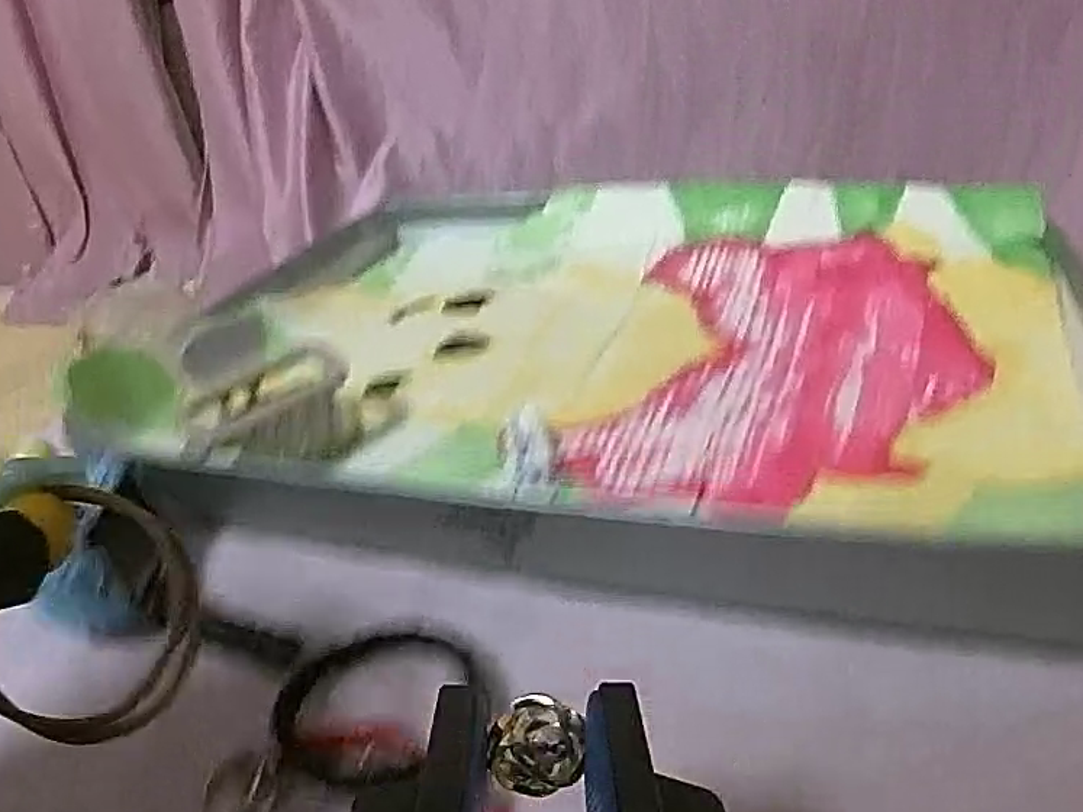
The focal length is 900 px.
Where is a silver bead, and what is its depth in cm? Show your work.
Position in the image: (541, 744)
Edges: (537, 693), (537, 799)
Size in pixels = 799 - 693 = 106 px
Physical size: about 1.5 cm
Distance from the camera = focal length * physical size / size in pixels = 900 * 1.5 / 106 = 12.7 cm
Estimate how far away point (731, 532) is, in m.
0.194
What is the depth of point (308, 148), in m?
0.945
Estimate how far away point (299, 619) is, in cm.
23.8
